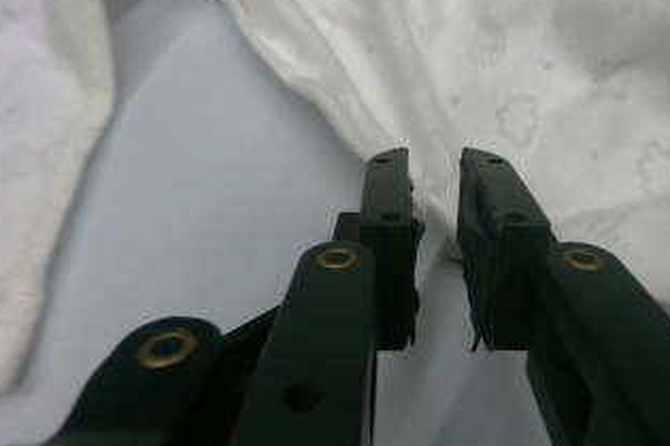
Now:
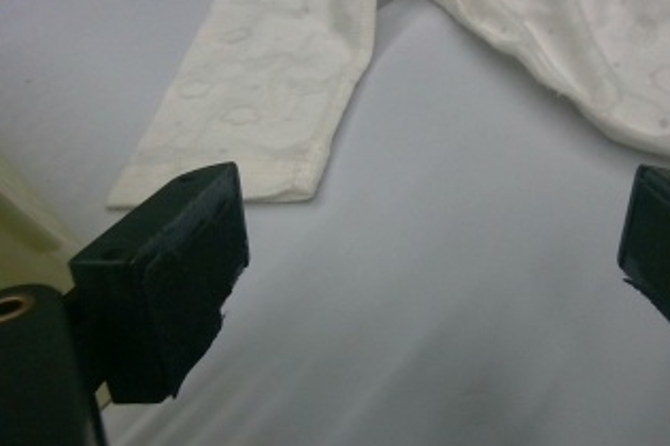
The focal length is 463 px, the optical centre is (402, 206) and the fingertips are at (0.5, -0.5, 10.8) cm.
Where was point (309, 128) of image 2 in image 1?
[10, 248]
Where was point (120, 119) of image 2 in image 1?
out of view
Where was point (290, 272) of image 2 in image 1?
out of view
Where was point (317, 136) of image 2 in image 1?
[22, 267]
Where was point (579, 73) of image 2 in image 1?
[403, 122]
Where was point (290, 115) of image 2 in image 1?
out of view
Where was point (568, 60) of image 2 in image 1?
[391, 99]
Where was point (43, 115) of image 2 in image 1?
out of view
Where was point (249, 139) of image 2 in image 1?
out of view
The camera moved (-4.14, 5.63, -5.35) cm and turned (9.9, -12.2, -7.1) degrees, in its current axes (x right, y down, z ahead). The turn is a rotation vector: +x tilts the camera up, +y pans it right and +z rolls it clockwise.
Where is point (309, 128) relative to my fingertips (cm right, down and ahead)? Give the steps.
Match in image 1: (10, 248)
Lens distortion: small
Corrected for the turn = (10, 248) rotated by (-9.9, 12.2, 7.1) degrees = (143, 281)
Shift in x = 143 - 309 = -166 px
Pixels from centre = 143 - 402 = -259 px
Depth = (focal length * move right - pixels from centre * move ahead) / shift = (463 * (-4.14) - (-259) * (-5.35)) / (-166) = (-1916.82 - 1385.65) / (-166) = -3302.47 / (-166) = 19.9 cm
Right of the camera = (x - centre x) * depth / focal length = (309 - 402) * 19.9 / 463 = -4.0 cm
Down from the camera = (y - centre y) * depth / focal length = (128 - 206) * 19.9 / 463 = -3.4 cm
Offset = (right, down, depth) - fingertips = (-4.0, -3.4, 19.9) - (0.5, -0.5, 10.8) = (-4.5, -2.9, 9.1) cm
Between the fingers? no
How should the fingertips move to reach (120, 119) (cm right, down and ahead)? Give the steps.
Match in image 1: out of view, so can't triangulate
Depth by eye: about 21.6 cm
Right of the camera = (x - centre x) * depth / focal length = (120 - 402) * 21.6 / 463 = -13.2 cm
Down from the camera = (y - centre y) * depth / focal length = (119 - 206) * 21.6 / 463 = -4.1 cm
Offset = (right, down, depth) - fingertips = (-13.2, -4.1, 21.6) - (0.5, -0.5, 10.8) = (-13.7, -3.6, 10.8) cm
Between the fingers? no
